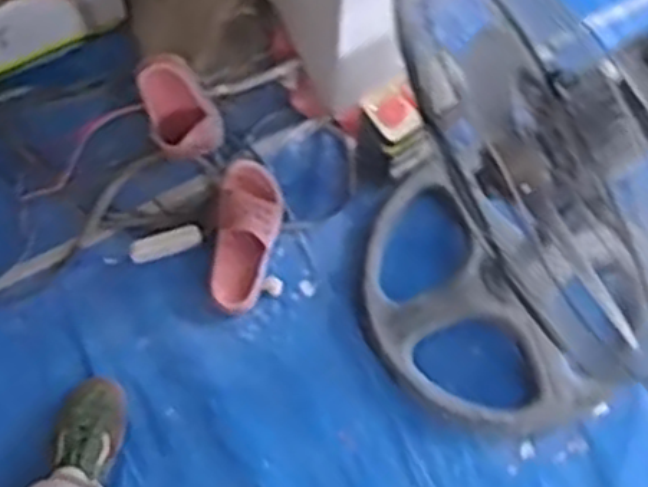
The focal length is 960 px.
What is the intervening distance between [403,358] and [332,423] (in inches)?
6.18

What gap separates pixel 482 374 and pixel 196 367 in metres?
0.47

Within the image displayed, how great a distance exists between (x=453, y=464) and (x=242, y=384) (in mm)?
364

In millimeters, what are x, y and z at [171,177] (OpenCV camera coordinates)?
(-267, -116, 1668)

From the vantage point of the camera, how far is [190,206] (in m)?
1.65

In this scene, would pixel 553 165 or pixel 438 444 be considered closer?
pixel 553 165

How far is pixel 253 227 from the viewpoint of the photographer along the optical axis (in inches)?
62.11

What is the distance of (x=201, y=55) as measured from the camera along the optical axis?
153.4 cm

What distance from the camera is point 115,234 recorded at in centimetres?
161.5

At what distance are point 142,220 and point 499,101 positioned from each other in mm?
881

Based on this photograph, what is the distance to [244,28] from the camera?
5.628 ft

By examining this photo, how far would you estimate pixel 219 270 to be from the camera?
5.117ft

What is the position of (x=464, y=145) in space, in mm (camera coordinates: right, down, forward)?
(137, -95, 932)

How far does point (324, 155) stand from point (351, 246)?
174 mm

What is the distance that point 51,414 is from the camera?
1482 millimetres

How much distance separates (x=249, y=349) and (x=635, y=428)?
639 mm

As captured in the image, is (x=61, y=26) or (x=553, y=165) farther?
(x=61, y=26)

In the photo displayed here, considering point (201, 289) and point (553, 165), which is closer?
point (553, 165)

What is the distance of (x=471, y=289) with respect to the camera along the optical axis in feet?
5.12

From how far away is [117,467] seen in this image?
1.56 meters

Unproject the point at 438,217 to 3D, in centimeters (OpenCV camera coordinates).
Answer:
(19.0, -4.3, 159.4)
